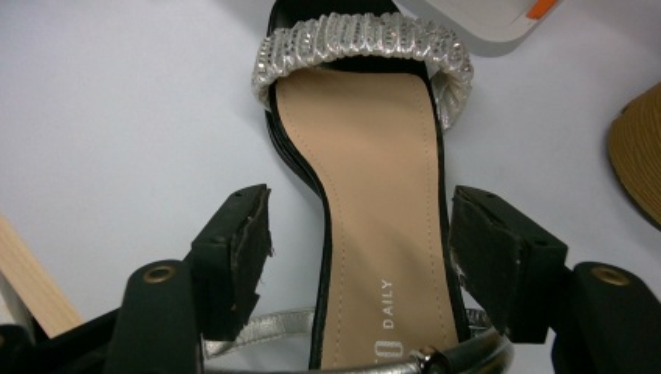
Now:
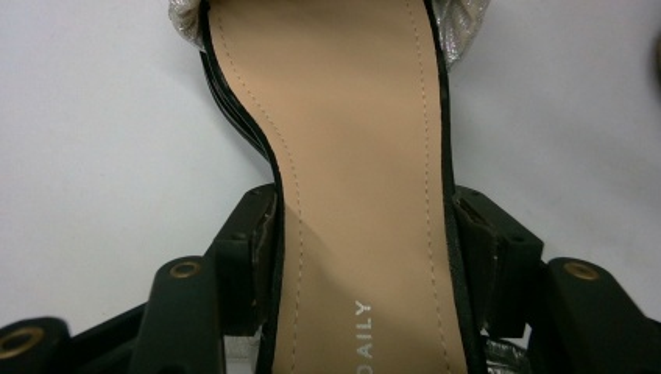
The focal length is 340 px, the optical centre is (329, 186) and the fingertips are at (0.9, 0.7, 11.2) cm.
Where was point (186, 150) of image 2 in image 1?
[248, 175]
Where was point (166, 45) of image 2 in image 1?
[241, 98]
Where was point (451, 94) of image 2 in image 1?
[445, 151]
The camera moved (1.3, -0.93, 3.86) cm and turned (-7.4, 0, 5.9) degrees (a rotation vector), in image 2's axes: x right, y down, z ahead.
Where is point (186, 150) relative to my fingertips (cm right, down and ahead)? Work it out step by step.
In image 1: (248, 175)
Lens distortion: small
With the camera's turn undone = (248, 175) rotated by (7.4, 0, -5.9) degrees = (244, 139)
Parallax in x = 244 − 186 = 58 px
Pixels from centre = 244 − 329 = -85 px
Depth = (focal length × move right − pixels from centre × move ahead) ÷ parallax = (340 × 1.3 − (-85) × 3.86) ÷ 58 = (442 − (-328.1)) ÷ 58 = 770.1 ÷ 58 = 13.3 cm
Right of the camera = (x − centre x) × depth ÷ focal length = (186 − 329) × 13.3 ÷ 340 = -5.6 cm
Down from the camera = (y − centre y) × depth ÷ focal length = (150 − 186) × 13.3 ÷ 340 = -1.4 cm
From the fingertips = (right, down, depth) − fingertips = (-5.6, -1.4, 13.3) − (0.9, 0.7, 11.2) = (-6.5, -2.1, 2.1) cm
Is that point where the fingertips would close? no
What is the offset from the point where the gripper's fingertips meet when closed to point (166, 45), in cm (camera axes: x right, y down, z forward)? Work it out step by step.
In image 1: (241, 98)
Lens distortion: small
With the camera's turn undone = (241, 98) rotated by (7.4, 0, -5.9) degrees = (226, 59)
Parallax in x = 226 − 166 = 60 px
Pixels from centre = 226 − 329 = -103 px
Depth = (focal length × move right − pixels from centre × move ahead) ÷ parallax = (340 × 1.3 − (-103) × 3.86) ÷ 60 = (442 − (-397.58)) ÷ 60 = 839.58 ÷ 60 = 14.0 cm
Right of the camera = (x − centre x) × depth ÷ focal length = (166 − 329) × 14.0 ÷ 340 = -6.7 cm
Down from the camera = (y − centre y) × depth ÷ focal length = (45 − 186) × 14.0 ÷ 340 = -5.8 cm
From the fingertips = (right, down, depth) − fingertips = (-6.7, -5.8, 14.0) − (0.9, 0.7, 11.2) = (-7.6, -6.5, 2.8) cm
Is that point where the fingertips would close? no
